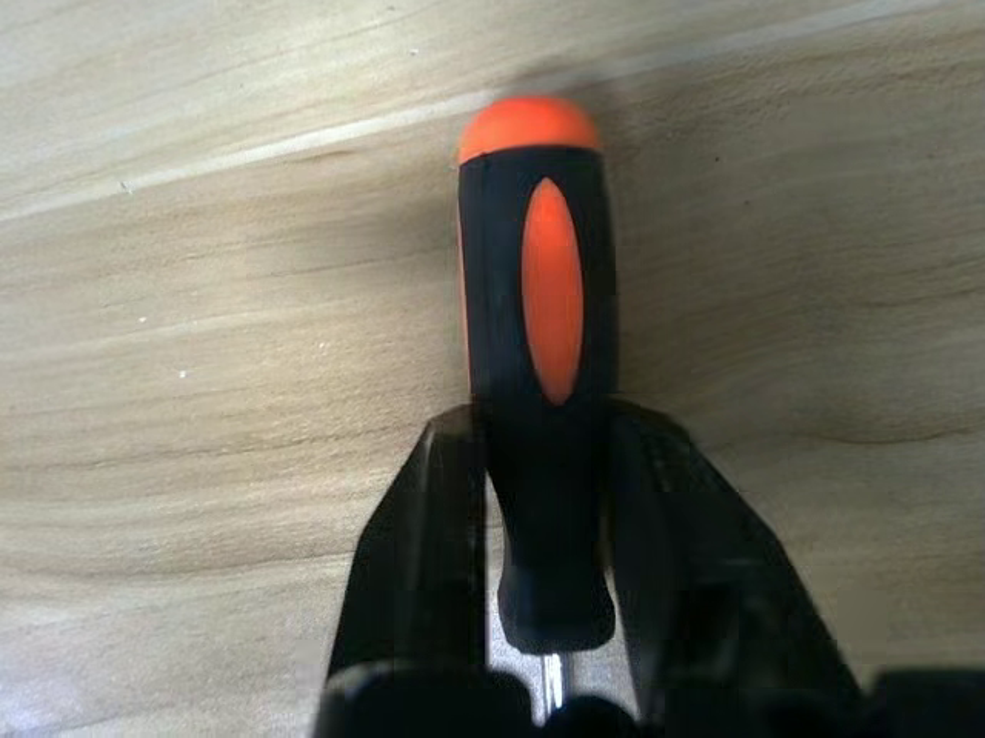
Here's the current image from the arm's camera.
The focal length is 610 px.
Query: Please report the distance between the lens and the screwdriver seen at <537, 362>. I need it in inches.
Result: 3.6 inches.
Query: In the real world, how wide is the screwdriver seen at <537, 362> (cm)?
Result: 2.0 centimeters.
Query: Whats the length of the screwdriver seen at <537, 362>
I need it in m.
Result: 0.089 meters.
